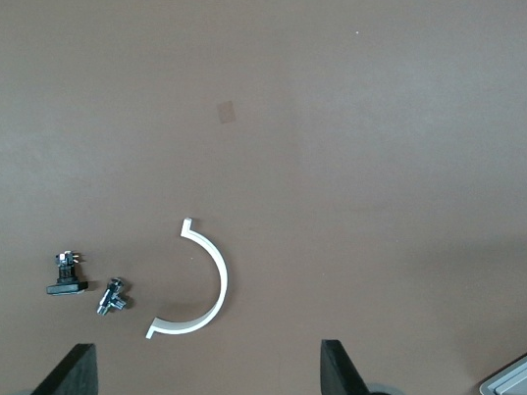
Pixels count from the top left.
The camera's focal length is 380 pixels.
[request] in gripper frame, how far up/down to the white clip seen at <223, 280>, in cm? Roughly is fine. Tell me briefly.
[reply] Go 8 centimeters down.
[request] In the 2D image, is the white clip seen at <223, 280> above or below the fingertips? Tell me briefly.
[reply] In the 2D image, the white clip seen at <223, 280> is above the fingertips.
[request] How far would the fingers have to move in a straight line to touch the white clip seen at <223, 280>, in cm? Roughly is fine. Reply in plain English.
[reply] Straight-line range from the fingertips to the white clip seen at <223, 280>: 41 centimeters.
